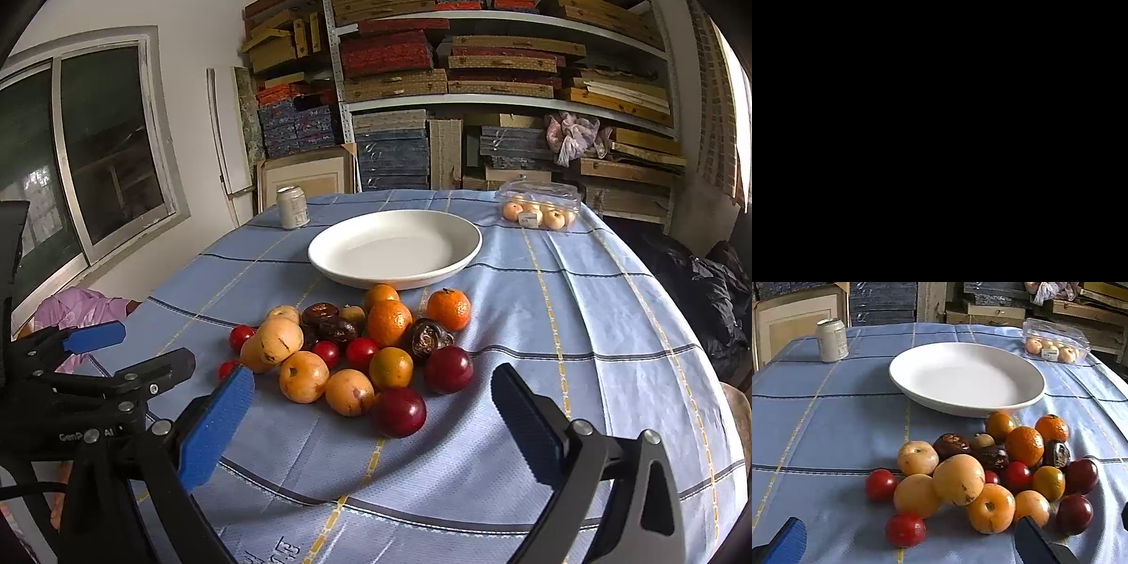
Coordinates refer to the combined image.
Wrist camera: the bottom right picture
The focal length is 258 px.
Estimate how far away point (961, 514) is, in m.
0.24
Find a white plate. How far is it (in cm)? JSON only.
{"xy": [967, 379], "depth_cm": 43.2}
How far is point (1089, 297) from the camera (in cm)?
103.0
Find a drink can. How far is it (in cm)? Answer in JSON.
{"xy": [832, 339], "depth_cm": 48.2}
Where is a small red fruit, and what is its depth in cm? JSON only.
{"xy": [905, 530], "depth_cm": 20.0}
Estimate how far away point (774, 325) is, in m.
1.24
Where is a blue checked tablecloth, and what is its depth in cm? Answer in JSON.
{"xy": [810, 429], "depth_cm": 34.2}
